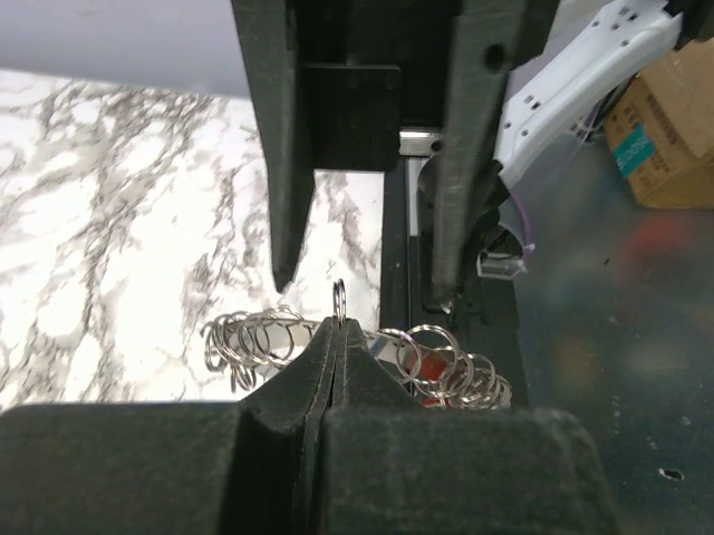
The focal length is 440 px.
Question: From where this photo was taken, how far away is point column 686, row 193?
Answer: Looks like 612 millimeters.

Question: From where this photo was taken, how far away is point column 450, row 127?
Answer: Looks like 141 millimeters.

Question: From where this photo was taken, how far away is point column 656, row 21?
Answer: Looks like 362 millimeters.

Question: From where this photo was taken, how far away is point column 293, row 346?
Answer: Looks like 458 millimeters.

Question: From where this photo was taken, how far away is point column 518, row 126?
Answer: Looks like 413 millimeters.

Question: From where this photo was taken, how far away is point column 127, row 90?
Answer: Looks like 658 millimeters.

